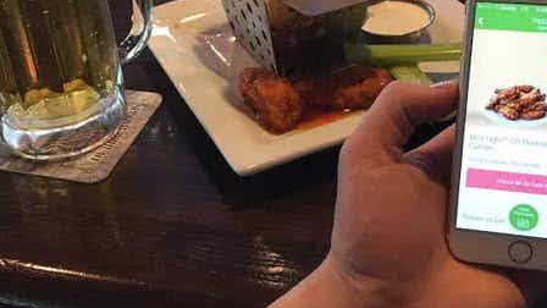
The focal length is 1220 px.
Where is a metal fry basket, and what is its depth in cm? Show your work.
Position in the image: (286, 23)
Edges: (222, 4), (344, 43)
Span in pixels = sqrt((344 - 222)^2 + (43 - 4)^2) = 128 px
Actual span ≈ 7.6 cm
Depth = focal length * actual span / span in pixels = 1220 * 7.6 / 128 = 72.4 cm
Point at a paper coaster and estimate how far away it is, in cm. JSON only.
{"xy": [79, 164], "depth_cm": 69.1}
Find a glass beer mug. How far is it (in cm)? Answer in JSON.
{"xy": [40, 11], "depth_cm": 67.4}
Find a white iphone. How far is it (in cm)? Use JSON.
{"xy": [536, 115], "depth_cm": 59.6}
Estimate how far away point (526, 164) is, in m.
0.599
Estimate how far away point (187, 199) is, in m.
0.664
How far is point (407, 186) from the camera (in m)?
0.595
